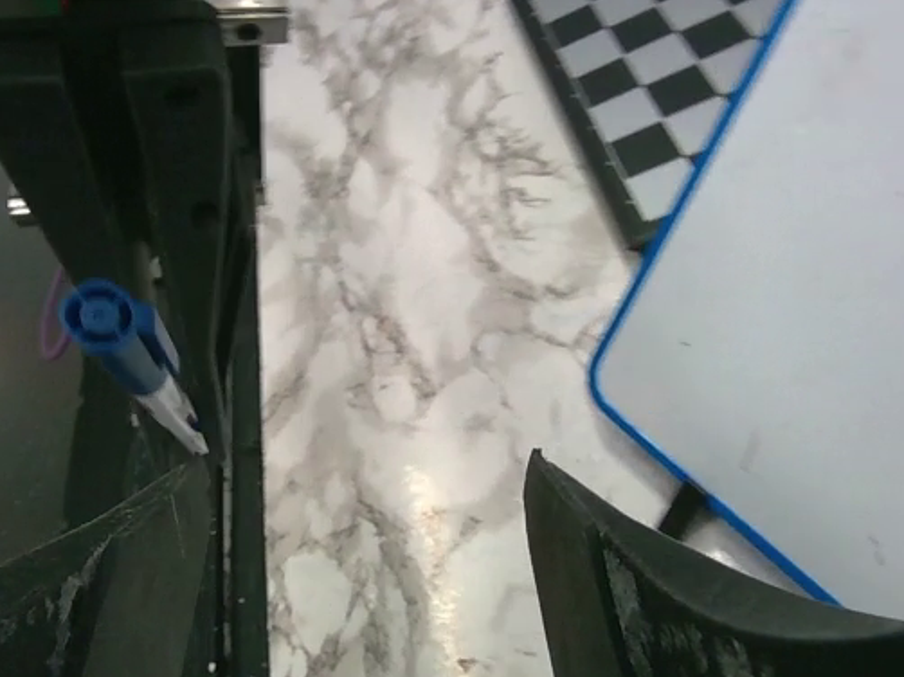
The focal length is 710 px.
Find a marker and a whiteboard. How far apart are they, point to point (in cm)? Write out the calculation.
Marker: pixel (119, 330), depth ~ 11.9 cm
Whiteboard: pixel (782, 348), depth ~ 28.1 cm
Gap across the image ~ 20.2 cm
Depth gap = 28.1 - 11.9 = 16.2 cm
Straight-line distance = sqrt(gap across the image**2 + depth gap**2) = sqrt(20.2**2 + 16.2**2) = 25.9 cm
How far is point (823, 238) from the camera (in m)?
0.264
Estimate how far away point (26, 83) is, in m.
0.142
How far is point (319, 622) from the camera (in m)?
0.383
